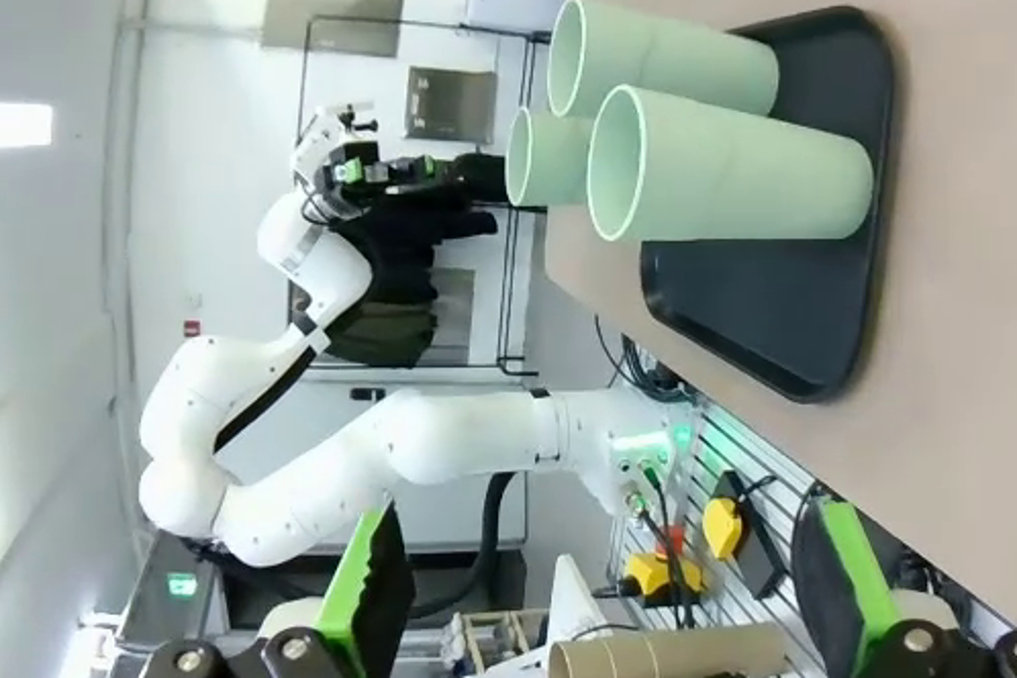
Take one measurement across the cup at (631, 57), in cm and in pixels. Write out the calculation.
Real span ~ 17.0 cm
Edges: (550, 57), (775, 57)
Span in the image = 775 - 550 = 225 px
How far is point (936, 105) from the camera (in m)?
0.38
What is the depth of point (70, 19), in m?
2.58
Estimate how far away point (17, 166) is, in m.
2.30
